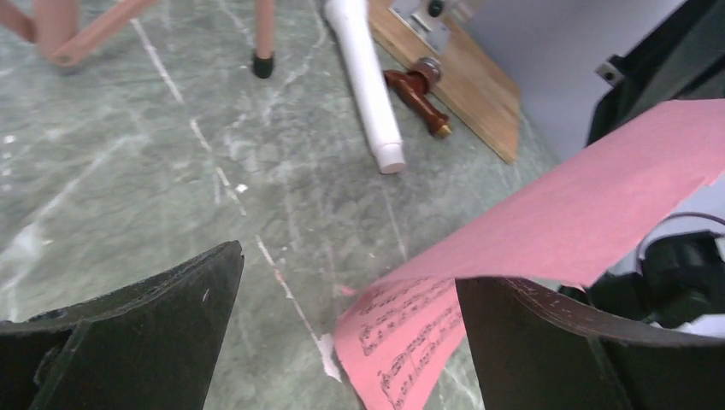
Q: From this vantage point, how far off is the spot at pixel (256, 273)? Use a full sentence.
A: The camera sees the spot at pixel (256, 273) at a depth of 24.8 cm.
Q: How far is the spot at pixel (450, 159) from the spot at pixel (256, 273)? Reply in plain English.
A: Straight-line distance, the spot at pixel (450, 159) to the spot at pixel (256, 273): 29.1 cm.
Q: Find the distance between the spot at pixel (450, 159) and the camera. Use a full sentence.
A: The distance from the camera to the spot at pixel (450, 159) comes out to 45.2 cm.
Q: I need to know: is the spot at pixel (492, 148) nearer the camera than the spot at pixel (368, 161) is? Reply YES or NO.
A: NO
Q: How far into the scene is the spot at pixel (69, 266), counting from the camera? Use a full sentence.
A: The camera sees the spot at pixel (69, 266) at a depth of 19.1 cm.
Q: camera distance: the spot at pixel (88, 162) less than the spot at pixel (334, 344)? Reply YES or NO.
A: YES
